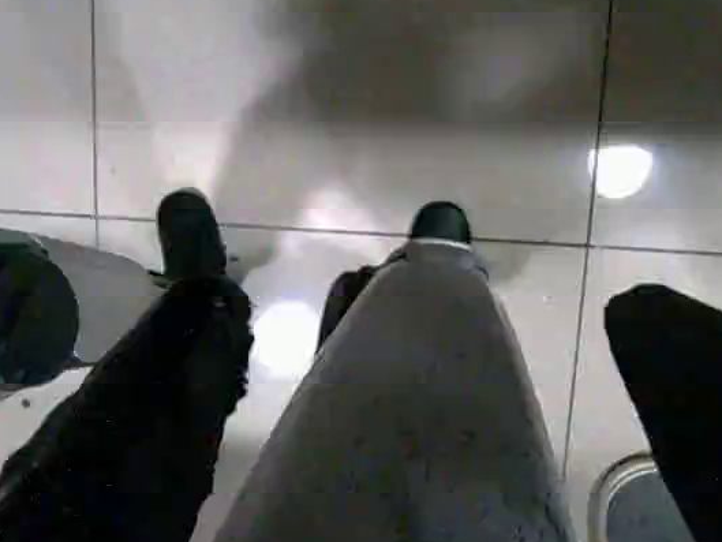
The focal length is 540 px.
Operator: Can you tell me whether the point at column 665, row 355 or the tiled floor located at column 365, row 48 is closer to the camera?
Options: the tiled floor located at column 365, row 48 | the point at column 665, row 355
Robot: the point at column 665, row 355
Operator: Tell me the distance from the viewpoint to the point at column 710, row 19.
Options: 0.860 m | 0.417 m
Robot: 0.417 m
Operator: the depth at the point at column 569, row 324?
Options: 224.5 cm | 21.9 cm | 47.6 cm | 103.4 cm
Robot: 47.6 cm
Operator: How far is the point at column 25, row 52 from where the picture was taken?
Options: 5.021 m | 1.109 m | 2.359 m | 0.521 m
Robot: 0.521 m
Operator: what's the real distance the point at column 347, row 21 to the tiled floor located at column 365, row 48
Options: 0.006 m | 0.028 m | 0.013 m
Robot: 0.028 m
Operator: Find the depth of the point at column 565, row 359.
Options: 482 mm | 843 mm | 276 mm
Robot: 482 mm
